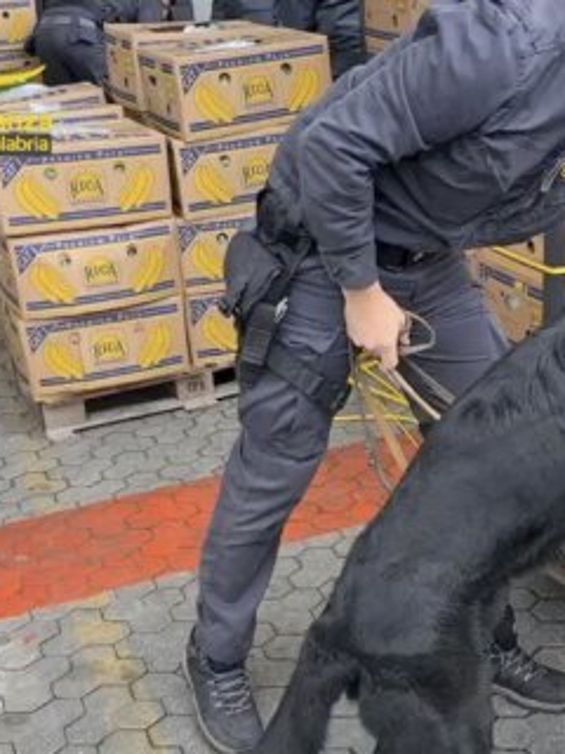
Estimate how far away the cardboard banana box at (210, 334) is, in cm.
475.8
